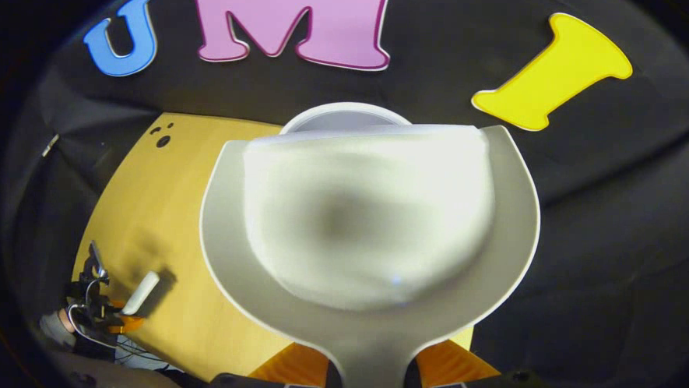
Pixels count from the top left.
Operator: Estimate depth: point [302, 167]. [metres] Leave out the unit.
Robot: 0.183
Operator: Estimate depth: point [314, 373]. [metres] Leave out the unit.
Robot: 0.079
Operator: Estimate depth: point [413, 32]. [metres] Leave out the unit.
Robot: 0.274
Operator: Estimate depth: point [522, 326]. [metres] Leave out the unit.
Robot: 0.520
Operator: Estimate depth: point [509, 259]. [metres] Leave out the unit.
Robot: 0.115
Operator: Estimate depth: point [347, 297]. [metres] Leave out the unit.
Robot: 0.147
